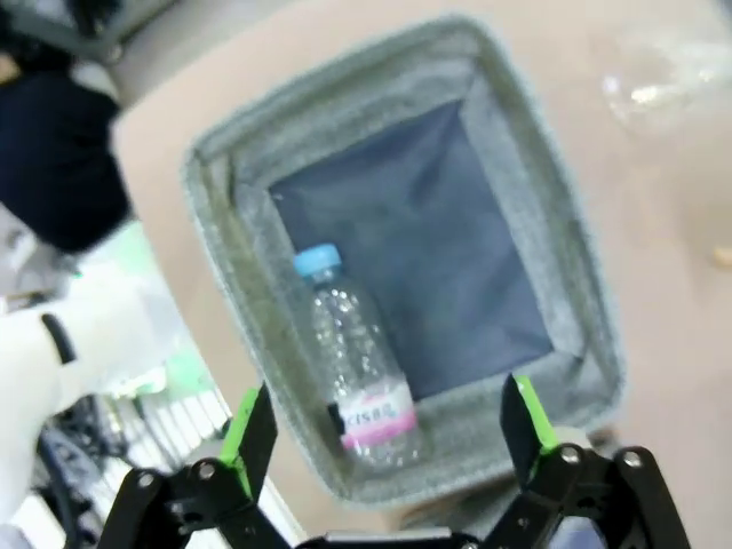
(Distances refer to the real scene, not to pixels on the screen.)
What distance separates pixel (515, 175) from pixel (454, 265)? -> 0.081 m
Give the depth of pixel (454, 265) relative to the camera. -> 0.310 m
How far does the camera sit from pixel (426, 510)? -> 0.344 m
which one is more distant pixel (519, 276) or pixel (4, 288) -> pixel (4, 288)
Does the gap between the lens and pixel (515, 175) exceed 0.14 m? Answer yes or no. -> yes
